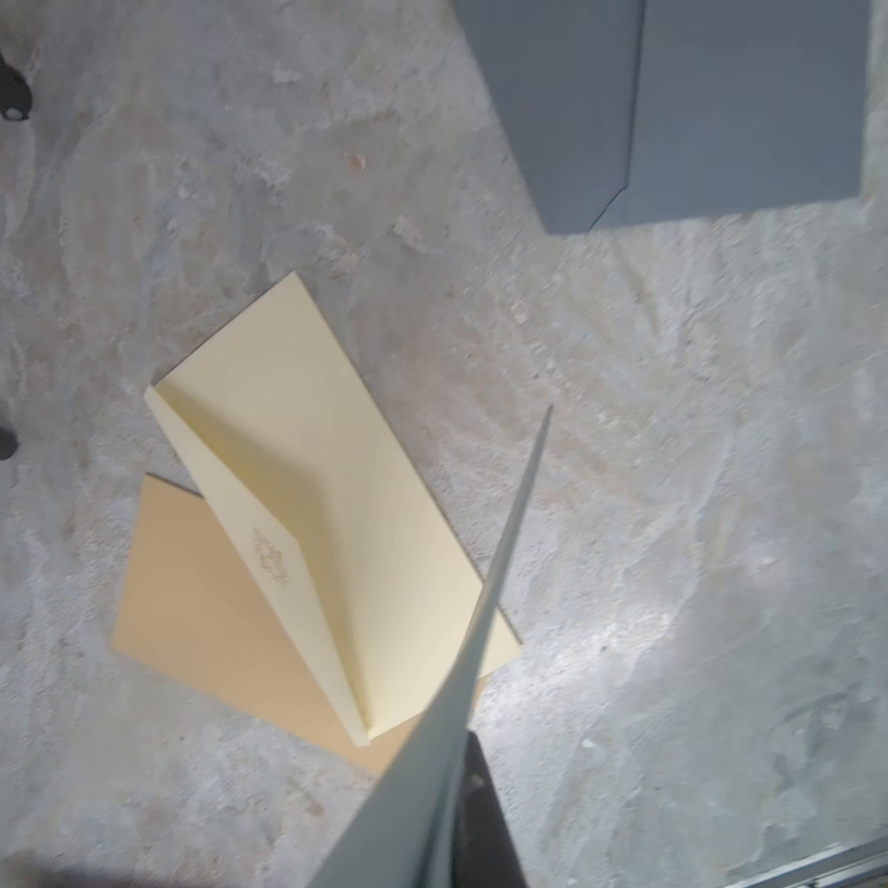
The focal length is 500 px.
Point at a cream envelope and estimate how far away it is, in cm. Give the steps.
Position in the image: (318, 497)
Edge pixels: (244, 561), (409, 461)
Size in the image = sqrt((409 - 244)^2 + (561 - 461)^2) = 193 px
Actual size ≈ 11.3 cm
Depth = focal length * actual size / size in the image = 500 * 11.3 / 193 = 29.3 cm
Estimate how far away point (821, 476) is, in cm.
23.1
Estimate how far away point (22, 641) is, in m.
0.328
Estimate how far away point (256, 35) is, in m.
0.241
